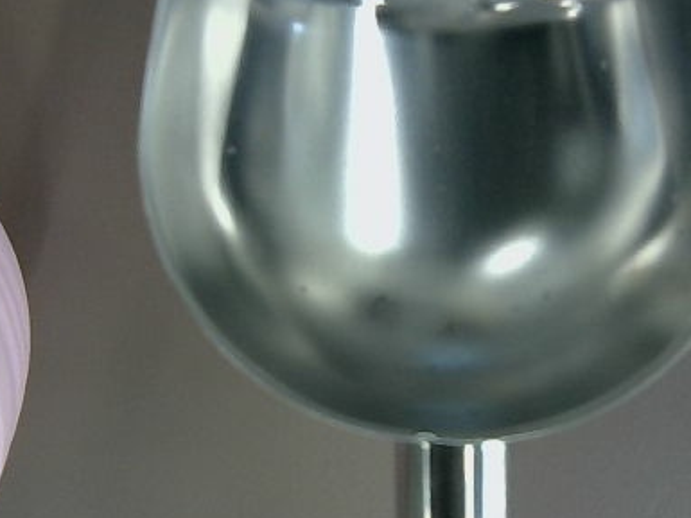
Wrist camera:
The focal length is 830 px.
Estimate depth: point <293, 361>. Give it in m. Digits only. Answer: 0.151
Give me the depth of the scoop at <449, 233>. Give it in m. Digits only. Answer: 0.153
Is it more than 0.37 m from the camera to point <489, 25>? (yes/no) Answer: No
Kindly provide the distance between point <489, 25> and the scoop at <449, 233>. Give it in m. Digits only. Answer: 0.044
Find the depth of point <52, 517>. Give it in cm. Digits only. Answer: 40.9
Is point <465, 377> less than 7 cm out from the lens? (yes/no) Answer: No
